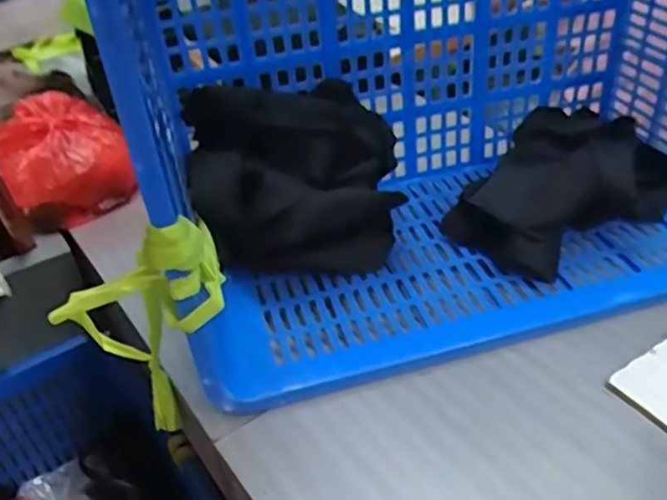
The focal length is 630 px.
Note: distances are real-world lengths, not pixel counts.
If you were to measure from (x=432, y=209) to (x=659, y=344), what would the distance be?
0.300 meters

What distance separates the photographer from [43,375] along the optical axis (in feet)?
2.729

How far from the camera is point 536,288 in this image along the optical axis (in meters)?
0.647

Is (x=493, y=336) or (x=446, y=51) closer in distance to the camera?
(x=493, y=336)

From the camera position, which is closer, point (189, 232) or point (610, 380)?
point (189, 232)

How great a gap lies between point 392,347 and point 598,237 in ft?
0.936

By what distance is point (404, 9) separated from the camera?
714 mm

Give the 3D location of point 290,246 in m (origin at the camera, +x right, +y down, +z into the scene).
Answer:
(-0.044, -0.004, 0.647)

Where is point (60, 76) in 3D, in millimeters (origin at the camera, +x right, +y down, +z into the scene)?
(-442, -281, 1023)

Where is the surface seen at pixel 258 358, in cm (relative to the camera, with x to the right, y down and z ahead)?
(-7.2, 10.4, 60.4)

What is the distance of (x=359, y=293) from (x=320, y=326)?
60 mm

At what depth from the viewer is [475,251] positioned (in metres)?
0.704

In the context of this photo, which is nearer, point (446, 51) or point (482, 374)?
point (482, 374)

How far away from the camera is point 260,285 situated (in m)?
0.683

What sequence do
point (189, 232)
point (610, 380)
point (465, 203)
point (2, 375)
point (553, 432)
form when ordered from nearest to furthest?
1. point (189, 232)
2. point (553, 432)
3. point (610, 380)
4. point (465, 203)
5. point (2, 375)

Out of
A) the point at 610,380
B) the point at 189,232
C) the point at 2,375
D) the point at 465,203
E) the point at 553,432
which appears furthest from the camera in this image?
the point at 2,375

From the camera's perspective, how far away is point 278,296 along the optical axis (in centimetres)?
67.4

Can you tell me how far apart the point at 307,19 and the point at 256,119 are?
0.403 feet

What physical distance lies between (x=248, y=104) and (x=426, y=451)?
40.4 cm

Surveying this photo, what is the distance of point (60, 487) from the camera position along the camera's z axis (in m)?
0.912

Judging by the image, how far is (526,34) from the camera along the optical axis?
0.767 m

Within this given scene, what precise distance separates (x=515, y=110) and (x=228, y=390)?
0.526 meters

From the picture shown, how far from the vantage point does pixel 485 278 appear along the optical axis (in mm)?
670
